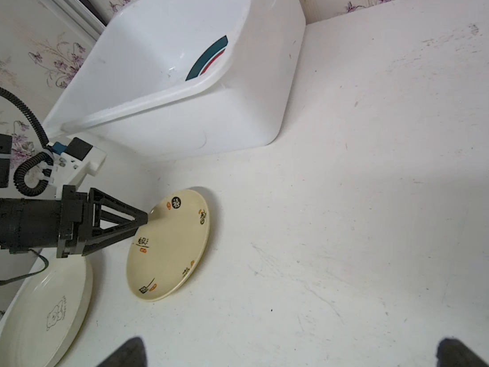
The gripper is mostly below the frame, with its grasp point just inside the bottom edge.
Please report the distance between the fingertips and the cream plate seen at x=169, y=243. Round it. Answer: 38 centimetres
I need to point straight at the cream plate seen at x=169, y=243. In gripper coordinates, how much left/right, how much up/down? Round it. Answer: 17 centimetres to the left / 18 centimetres down
